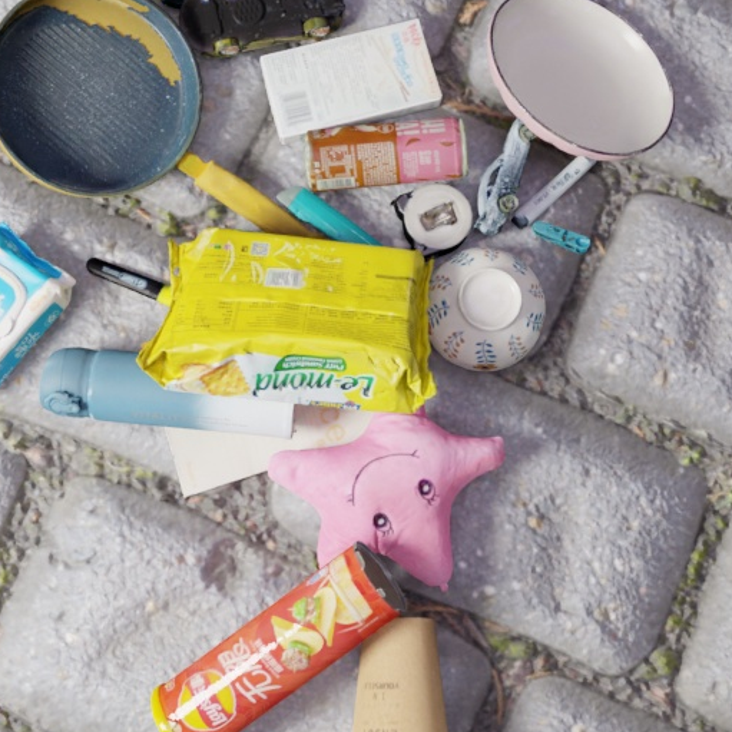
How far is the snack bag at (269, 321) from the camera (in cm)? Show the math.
Edge pixels: (138, 355), (436, 389)
True span across the line of sight ~ 25.6 cm
Apparent span = sqrt((436 - 138)**2 + (389 - 355)**2) = 300 px
Focal length ~ 1310 px
Distance from the camera = focal length * true span / apparent span = 1310 * 25.6 / 300 = 111.8 cm
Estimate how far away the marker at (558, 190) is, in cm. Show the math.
Edge pixels: (515, 226), (590, 158)
True span across the line of sight ~ 9.4 cm
Apparent span = sqrt((590 - 515)**2 + (226 - 158)**2) = 101 px
Distance from the camera = focal length * true span / apparent span = 1310 * 9.4 / 101 = 121.9 cm
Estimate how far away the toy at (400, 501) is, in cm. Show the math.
Edge pixels: (269, 463), (502, 463)
True span across the line of sight ~ 20.0 cm
Apparent span = 502 - 269 = 233 px
Distance from the camera = focal length * true span / apparent span = 1310 * 20.0 / 233 = 112.4 cm
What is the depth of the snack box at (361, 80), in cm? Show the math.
Edge pixels: (268, 98), (431, 62)
True span across the line of sight ~ 15.8 cm
Apparent span = sqrt((431 - 268)**2 + (98 - 62)**2) = 167 px
Distance from the camera = focal length * true span / apparent span = 1310 * 15.8 / 167 = 123.9 cm
